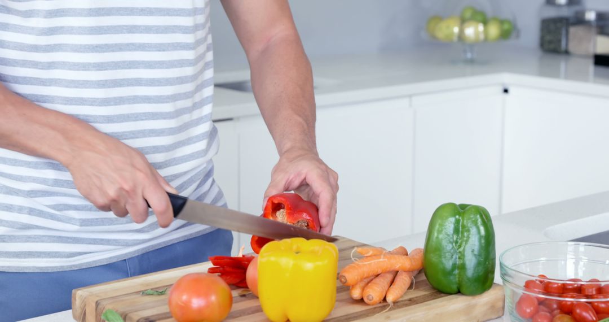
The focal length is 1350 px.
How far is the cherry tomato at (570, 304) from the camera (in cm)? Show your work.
Edges: (561, 296), (583, 296)
Actual size ≈ 2.4 cm
Size in pixels = 583 − 561 = 22 px
Depth = focal length × actual size / size in pixels = 1350 × 2.4 / 22 = 147.3 cm
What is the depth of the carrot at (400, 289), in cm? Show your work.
Edges: (409, 271), (391, 304)
Actual size ≈ 4.4 cm
Size in pixels = √((409 − 391)² + (304 − 271)²) = 38 px
Depth = focal length × actual size / size in pixels = 1350 × 4.4 / 38 = 156.3 cm
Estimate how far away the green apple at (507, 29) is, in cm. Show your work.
Edges: (506, 19), (507, 39)
Actual size ≈ 5.6 cm
Size in pixels = √((507 − 506)² + (39 − 19)²) = 20 px
Depth = focal length × actual size / size in pixels = 1350 × 5.6 / 20 = 378.0 cm
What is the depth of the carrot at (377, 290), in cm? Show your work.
Edges: (387, 272), (370, 304)
Actual size ≈ 4.3 cm
Size in pixels = √((387 − 370)² + (304 − 272)²) = 36 px
Depth = focal length × actual size / size in pixels = 1350 × 4.3 / 36 = 161.2 cm
